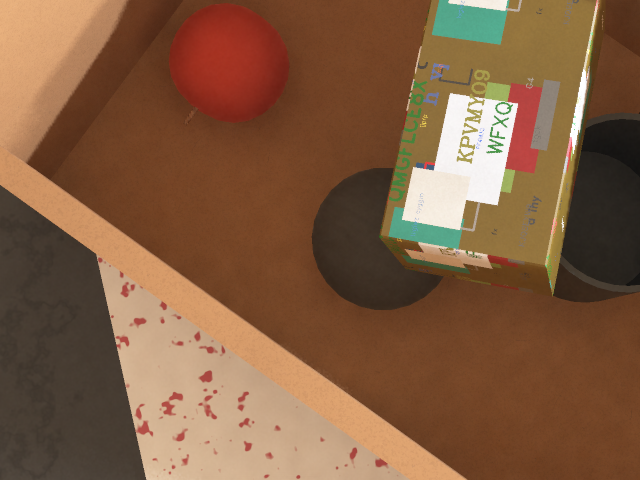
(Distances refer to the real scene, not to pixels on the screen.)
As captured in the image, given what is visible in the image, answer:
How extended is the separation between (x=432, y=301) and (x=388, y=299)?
59mm

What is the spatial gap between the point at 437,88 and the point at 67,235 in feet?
0.825

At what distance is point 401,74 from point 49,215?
279 mm

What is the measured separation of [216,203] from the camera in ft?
2.254

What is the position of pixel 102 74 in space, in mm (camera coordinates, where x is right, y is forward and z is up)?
(-109, 651, 83)

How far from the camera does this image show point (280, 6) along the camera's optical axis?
69.8 cm

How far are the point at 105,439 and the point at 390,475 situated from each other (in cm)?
15.1

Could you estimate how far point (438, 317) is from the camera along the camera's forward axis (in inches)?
26.83

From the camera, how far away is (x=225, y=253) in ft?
2.246

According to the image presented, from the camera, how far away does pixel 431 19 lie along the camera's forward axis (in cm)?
53.5

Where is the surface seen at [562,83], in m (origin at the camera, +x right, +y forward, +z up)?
(0.097, 0.519, 0.063)

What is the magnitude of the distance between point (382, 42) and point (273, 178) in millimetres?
94

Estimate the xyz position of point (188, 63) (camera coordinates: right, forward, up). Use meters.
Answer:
(-0.065, 0.639, 0.087)

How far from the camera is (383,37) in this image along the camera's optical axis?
696 millimetres

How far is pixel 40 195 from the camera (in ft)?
1.537

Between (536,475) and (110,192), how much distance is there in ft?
0.881

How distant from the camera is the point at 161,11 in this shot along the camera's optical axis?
674 mm

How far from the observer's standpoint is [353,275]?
0.623 metres
